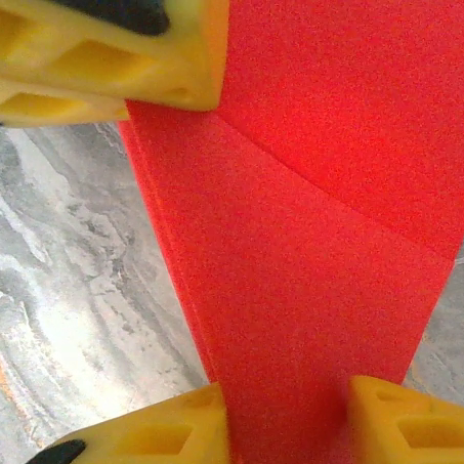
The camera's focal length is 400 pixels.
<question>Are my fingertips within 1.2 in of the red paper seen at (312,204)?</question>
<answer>No.</answer>
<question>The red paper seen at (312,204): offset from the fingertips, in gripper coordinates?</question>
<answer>Right: 0.2 in, up: 1.5 in and forward: 0.9 in.</answer>
